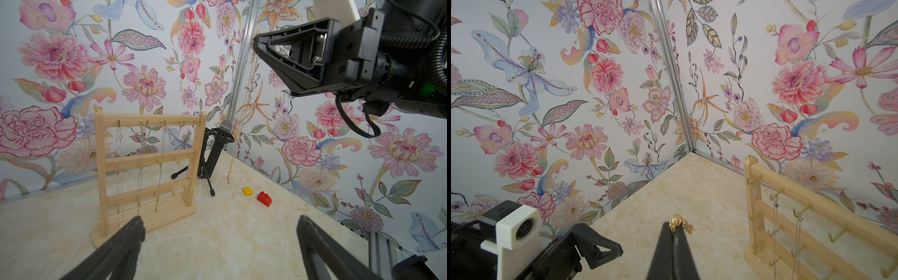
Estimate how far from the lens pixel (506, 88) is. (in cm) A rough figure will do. About 51 cm.
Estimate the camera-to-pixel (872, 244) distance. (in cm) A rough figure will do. About 20 cm.
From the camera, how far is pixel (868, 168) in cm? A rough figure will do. About 40 cm.
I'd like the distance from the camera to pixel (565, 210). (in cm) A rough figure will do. About 68 cm.
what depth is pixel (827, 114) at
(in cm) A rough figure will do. About 42 cm.
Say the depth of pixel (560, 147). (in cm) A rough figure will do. About 63 cm.
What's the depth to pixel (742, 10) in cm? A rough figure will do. About 47 cm.
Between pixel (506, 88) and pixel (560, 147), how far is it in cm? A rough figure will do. About 23 cm.
